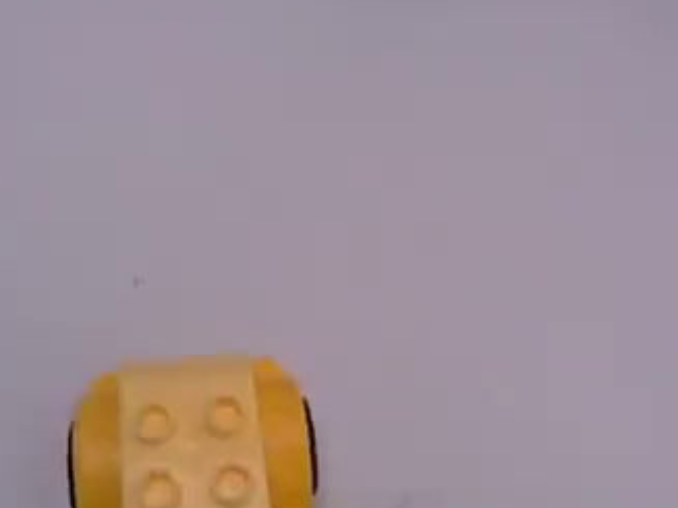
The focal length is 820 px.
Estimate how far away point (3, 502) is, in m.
0.210
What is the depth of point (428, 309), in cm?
25.0
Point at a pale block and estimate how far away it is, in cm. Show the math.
Location: (193, 446)
Edges: (120, 451), (258, 437)
Span in the image = sqrt((258 - 120)**2 + (451 - 437)**2) = 139 px
Physical span ~ 3.1 cm
Distance = focal length * physical span / span in the image = 820 * 3.1 / 139 = 18.3 cm
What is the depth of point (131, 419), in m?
0.185
